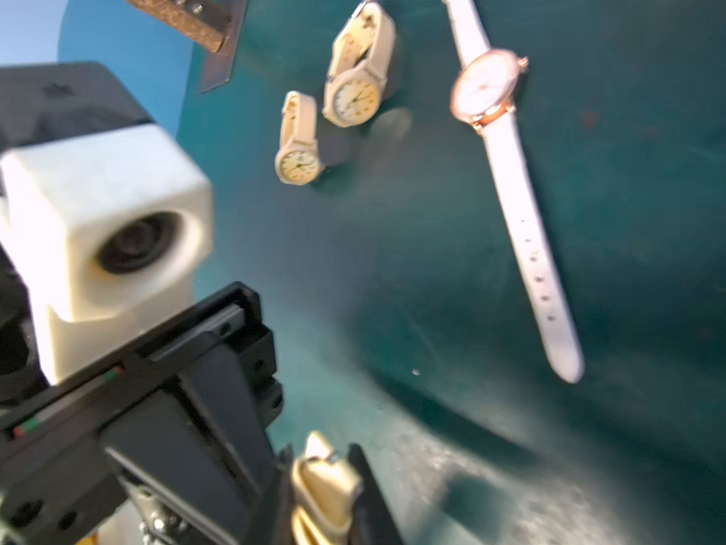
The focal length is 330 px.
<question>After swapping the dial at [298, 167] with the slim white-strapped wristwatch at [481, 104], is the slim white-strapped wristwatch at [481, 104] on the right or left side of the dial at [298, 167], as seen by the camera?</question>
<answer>left</answer>
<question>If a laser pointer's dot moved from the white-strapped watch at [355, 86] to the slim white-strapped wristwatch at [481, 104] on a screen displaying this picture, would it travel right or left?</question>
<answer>right</answer>
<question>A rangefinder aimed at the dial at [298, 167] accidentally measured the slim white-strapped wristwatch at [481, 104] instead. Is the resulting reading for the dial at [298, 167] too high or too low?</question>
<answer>too low</answer>
